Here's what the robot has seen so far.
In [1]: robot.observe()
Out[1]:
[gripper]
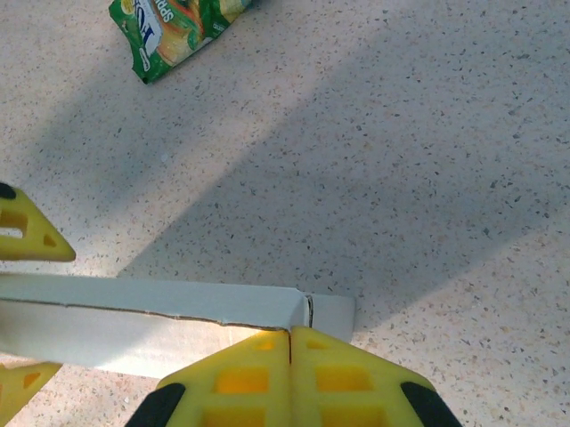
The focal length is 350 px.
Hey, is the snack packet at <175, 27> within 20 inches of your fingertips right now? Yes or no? yes
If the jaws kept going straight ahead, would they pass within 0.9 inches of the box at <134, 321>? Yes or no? no
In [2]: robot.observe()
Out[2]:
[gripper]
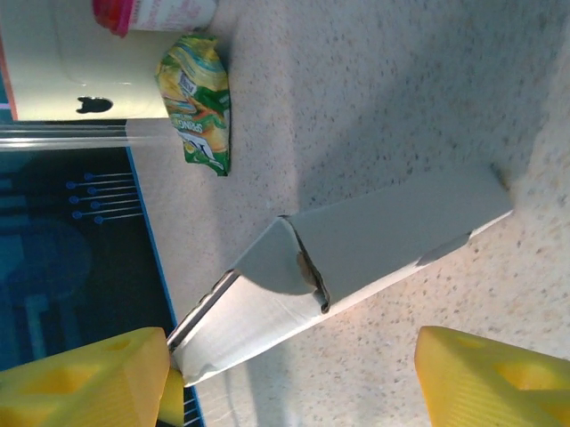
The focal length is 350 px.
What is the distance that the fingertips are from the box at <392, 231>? 2.1 inches
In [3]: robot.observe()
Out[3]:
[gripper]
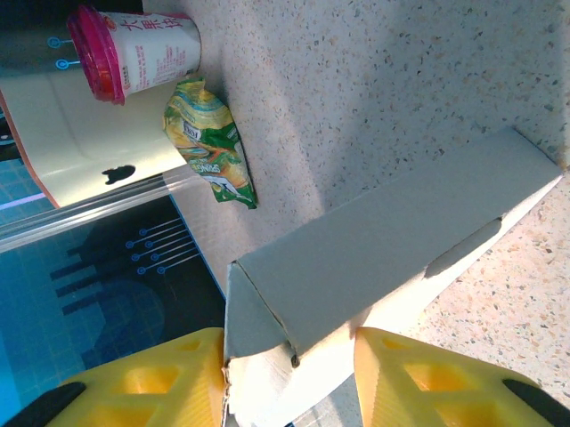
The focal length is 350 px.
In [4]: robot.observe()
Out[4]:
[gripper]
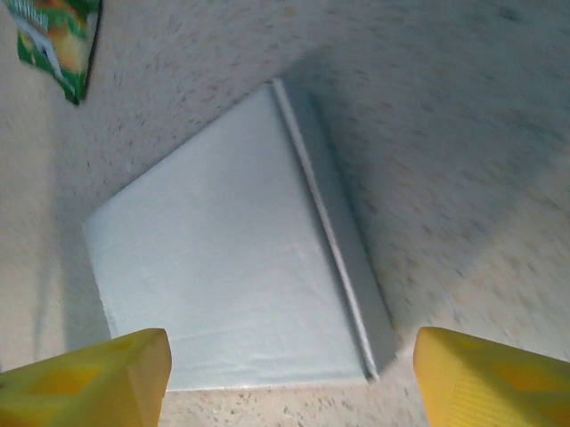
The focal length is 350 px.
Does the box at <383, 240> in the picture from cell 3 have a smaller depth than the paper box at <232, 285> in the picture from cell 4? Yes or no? yes
